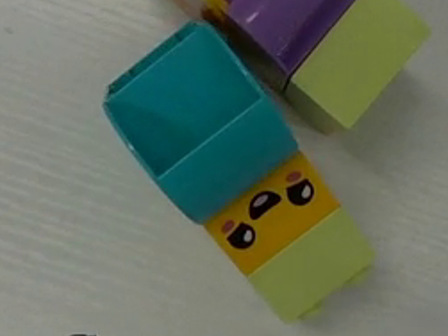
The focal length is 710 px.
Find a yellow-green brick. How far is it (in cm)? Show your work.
Pixel: (366, 49)
Edges: (325, 36), (385, 86)
Size in the image = sqrt((385 - 325)**2 + (86 - 36)**2) = 78 px
True size ~ 1.9 cm
Depth = focal length * true size / size in the image = 710 * 1.9 / 78 = 17.3 cm
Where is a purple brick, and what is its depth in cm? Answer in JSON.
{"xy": [288, 4], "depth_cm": 15.3}
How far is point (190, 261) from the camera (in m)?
0.219
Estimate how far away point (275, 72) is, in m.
0.173
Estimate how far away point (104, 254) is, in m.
0.218
